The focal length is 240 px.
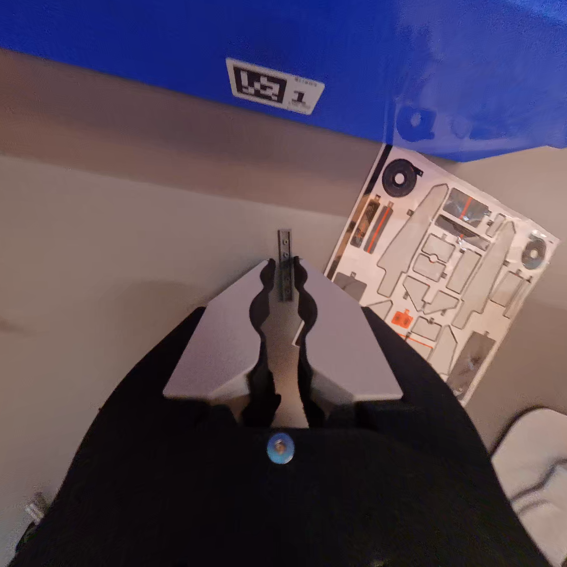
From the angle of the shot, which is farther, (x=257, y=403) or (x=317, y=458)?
(x=257, y=403)

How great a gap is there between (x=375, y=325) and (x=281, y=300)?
3.24 inches

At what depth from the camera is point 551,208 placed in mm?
173

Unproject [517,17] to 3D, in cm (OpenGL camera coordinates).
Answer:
(5.1, 5.8, -5.2)

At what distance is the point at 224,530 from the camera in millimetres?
39

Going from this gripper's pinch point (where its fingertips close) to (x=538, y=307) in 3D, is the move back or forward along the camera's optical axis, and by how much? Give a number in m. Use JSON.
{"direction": "forward", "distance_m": 0.037}

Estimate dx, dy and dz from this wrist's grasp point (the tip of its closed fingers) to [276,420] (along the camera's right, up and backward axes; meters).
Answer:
(-0.006, -0.118, -0.027)

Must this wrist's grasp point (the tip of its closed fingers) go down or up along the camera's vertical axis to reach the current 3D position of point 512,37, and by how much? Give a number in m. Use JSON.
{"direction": "up", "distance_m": 0.044}

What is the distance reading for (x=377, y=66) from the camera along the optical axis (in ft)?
0.256

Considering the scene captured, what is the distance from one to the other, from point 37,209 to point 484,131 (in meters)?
0.229

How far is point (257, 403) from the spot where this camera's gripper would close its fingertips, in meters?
0.106

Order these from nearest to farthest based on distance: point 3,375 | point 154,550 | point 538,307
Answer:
point 154,550 < point 3,375 < point 538,307

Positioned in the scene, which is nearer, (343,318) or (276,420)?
(343,318)

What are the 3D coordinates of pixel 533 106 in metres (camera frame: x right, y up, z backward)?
(0.087, 0.062, -0.083)

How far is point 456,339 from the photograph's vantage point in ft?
0.610

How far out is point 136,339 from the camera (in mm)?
153

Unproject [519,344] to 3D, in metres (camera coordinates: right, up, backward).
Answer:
(0.193, -0.050, -0.195)

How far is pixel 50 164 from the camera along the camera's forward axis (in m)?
0.127

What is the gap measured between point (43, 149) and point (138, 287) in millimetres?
85

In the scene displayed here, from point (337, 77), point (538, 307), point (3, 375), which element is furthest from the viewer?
point (538, 307)

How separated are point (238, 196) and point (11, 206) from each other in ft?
0.397

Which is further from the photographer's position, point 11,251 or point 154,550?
point 11,251

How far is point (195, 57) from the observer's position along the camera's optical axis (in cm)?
9.3

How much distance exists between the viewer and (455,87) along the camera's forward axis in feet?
0.267

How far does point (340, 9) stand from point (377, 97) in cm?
4.7

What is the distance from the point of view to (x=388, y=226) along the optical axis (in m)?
0.159

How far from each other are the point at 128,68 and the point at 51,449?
0.233m
